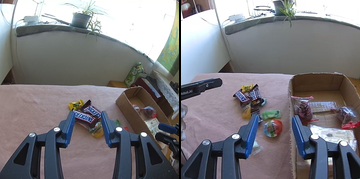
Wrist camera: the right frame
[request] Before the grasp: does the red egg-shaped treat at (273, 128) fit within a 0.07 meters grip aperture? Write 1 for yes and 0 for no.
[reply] 1
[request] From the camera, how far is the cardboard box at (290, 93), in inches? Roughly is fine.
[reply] approximately 9 inches
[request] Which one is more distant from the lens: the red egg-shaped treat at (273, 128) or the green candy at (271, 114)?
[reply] the green candy
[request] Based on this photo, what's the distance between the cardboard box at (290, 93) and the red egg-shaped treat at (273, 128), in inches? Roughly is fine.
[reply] approximately 3 inches
